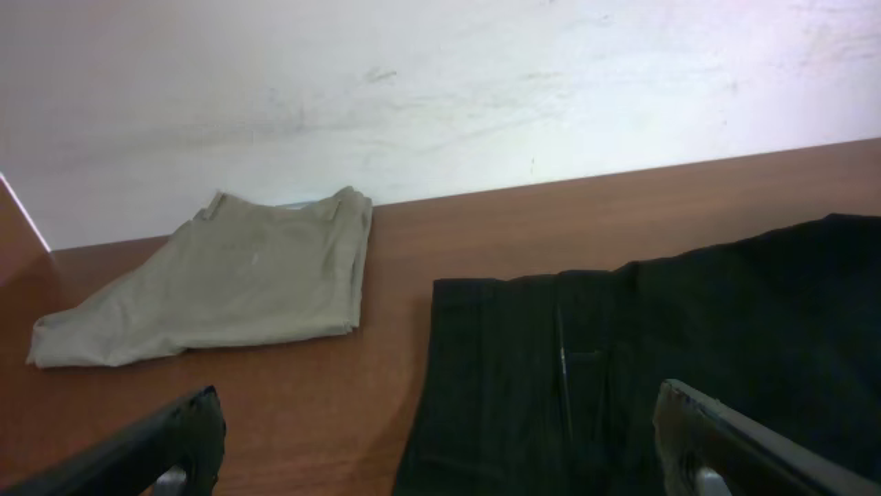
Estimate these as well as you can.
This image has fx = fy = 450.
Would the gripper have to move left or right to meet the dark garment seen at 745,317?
right
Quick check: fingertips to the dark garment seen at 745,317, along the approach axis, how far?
21.5cm
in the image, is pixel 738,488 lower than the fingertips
yes
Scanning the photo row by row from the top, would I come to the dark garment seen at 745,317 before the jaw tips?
yes
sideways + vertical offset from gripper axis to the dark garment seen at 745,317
23.5cm to the right and 12.6cm down
